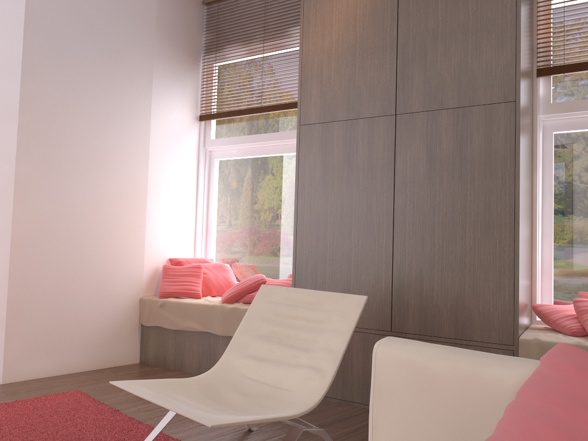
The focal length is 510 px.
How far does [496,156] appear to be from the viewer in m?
2.81

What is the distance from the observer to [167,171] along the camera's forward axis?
14.3 feet

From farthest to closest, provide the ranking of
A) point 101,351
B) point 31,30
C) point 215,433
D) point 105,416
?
point 101,351, point 31,30, point 105,416, point 215,433

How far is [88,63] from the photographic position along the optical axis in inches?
151

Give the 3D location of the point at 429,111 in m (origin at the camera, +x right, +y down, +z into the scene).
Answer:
(0.80, -0.64, 3.01)

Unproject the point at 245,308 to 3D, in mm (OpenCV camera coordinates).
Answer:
(-343, 619, 3597)

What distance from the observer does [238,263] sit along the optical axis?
4.56m

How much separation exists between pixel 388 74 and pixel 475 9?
1.97 ft

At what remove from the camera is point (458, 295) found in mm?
2864

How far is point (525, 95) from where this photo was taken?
9.73 ft

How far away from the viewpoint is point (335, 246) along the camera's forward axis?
3276 mm

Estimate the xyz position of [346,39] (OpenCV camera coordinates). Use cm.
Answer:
(34, -118, 333)

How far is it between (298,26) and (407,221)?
212 centimetres

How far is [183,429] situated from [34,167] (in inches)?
82.8

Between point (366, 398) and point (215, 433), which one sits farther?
point (366, 398)

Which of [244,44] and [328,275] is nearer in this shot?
[328,275]

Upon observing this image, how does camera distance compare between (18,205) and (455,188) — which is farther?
(18,205)

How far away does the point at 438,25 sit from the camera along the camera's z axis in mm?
3021

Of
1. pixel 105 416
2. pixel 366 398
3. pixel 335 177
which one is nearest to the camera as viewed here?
pixel 105 416

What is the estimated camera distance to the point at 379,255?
3117 mm

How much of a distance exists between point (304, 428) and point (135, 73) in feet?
10.6

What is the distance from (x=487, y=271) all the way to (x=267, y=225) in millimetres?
2090

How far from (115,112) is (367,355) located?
2.64m
